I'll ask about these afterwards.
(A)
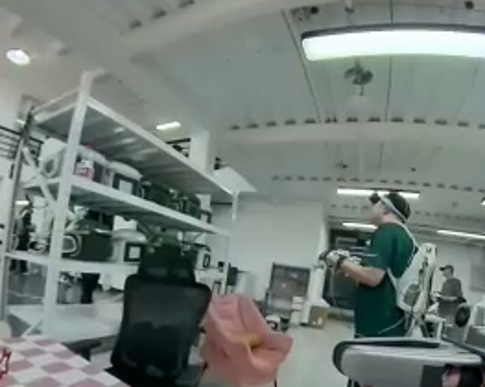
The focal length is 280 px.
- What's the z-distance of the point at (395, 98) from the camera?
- 2.76m
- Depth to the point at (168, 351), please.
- 1.28m
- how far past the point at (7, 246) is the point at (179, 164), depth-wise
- 0.91m
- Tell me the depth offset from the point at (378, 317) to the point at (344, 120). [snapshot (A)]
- 1.90m
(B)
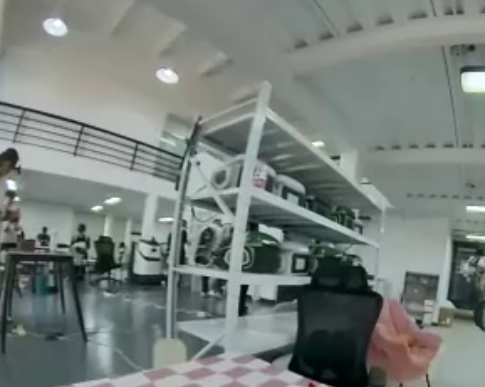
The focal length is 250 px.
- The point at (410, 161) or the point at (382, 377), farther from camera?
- the point at (410, 161)
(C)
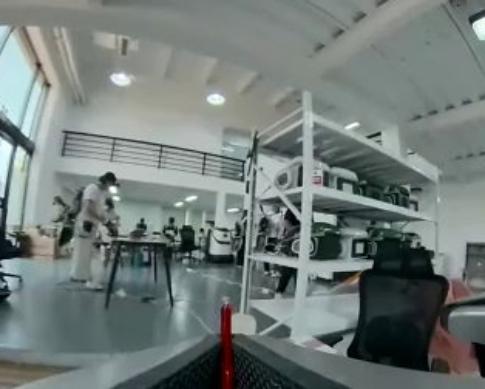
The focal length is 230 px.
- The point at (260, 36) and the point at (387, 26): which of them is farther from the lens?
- the point at (260, 36)
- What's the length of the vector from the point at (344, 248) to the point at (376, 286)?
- 0.42m
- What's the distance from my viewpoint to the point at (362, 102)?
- 2.47m
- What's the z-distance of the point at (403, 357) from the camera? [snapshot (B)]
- 1.38m
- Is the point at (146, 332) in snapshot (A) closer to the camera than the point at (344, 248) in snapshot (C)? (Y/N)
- Y
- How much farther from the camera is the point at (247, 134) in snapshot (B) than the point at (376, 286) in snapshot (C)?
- 0.43m
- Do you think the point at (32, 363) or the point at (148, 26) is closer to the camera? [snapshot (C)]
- the point at (32, 363)
